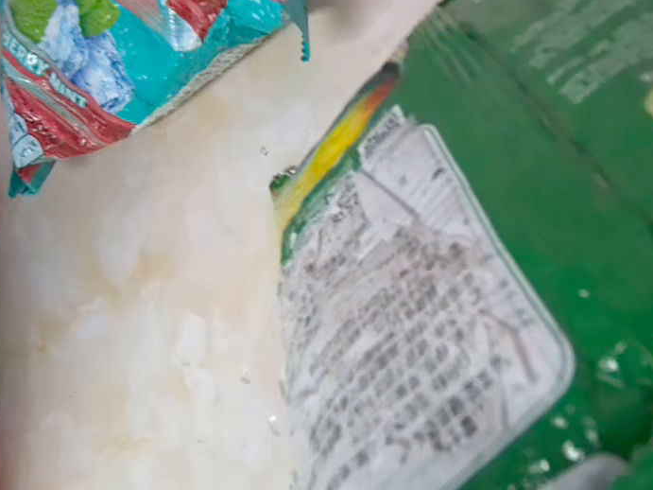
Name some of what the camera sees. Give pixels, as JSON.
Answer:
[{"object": "green pouch", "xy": [596, 165]}]

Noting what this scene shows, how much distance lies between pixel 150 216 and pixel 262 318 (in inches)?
2.56

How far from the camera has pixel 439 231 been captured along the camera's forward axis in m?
0.100

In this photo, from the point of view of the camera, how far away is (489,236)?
9.3cm

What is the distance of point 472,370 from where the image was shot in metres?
0.083

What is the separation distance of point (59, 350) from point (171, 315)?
0.059 m

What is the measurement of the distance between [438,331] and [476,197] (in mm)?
22

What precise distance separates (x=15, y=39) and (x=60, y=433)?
132 mm

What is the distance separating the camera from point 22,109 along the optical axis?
0.763 ft

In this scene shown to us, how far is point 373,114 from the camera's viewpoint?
131 millimetres

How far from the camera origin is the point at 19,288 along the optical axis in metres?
0.278

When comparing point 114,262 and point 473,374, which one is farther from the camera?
point 114,262

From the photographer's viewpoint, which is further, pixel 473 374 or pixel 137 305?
pixel 137 305

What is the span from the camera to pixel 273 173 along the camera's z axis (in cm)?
21.2

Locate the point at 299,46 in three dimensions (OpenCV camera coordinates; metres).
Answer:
(-0.008, -0.063, 0.216)

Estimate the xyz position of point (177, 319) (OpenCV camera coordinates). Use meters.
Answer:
(-0.049, 0.023, 0.226)

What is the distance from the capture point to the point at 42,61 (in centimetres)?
22.6
